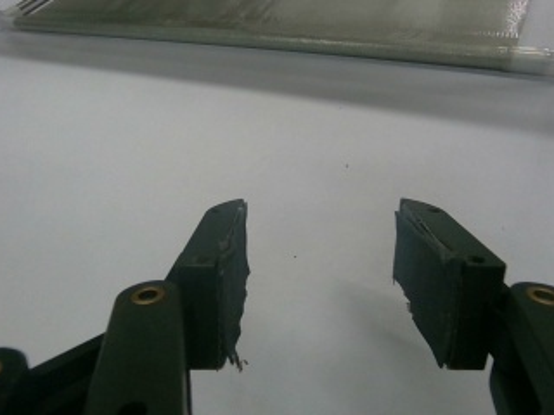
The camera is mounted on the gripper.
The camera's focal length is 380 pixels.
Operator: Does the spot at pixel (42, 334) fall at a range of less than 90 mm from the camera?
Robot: no
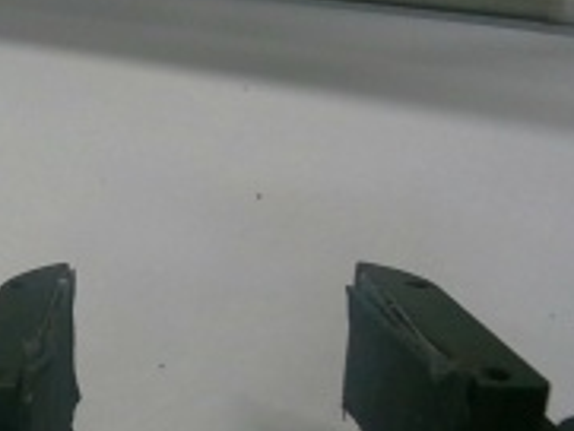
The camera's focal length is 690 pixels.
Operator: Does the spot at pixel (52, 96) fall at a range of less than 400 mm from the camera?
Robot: yes
